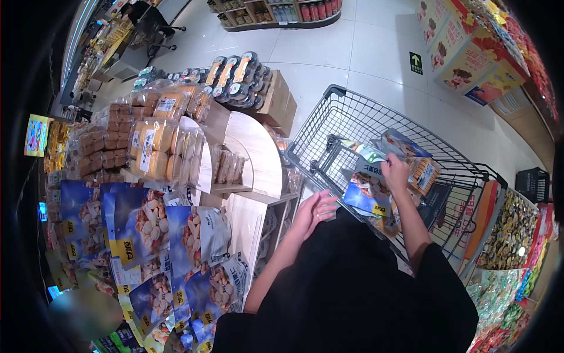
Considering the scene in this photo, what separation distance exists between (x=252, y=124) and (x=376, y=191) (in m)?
0.672

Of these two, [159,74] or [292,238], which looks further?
[159,74]

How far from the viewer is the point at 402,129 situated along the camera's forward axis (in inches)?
23.17

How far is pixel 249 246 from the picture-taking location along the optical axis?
67.0 cm

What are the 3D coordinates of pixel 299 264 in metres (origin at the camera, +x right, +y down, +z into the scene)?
(0.029, 0.262, 0.520)

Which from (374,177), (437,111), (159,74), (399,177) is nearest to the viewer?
(399,177)

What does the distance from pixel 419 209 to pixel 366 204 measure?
0.264m

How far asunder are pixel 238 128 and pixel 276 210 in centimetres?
48.4

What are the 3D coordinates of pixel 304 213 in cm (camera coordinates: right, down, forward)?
(3.4, 8.1, 42.7)

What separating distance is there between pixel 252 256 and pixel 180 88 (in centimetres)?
76.9

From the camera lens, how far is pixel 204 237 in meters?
0.525

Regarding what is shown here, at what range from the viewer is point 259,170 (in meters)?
0.869

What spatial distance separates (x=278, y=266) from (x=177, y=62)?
7.541 ft

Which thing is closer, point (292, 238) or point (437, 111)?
point (292, 238)

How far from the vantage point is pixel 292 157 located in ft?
2.160

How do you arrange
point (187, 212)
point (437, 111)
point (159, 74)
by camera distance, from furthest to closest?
point (437, 111) → point (159, 74) → point (187, 212)

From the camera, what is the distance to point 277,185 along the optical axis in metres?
0.850

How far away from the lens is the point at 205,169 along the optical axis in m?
0.557

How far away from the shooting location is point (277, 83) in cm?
93.9

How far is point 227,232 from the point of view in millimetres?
647

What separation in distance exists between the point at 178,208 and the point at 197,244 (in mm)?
135

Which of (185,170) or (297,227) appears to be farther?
(185,170)

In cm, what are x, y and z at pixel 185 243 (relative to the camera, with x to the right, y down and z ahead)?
(-31.2, 18.7, 44.6)
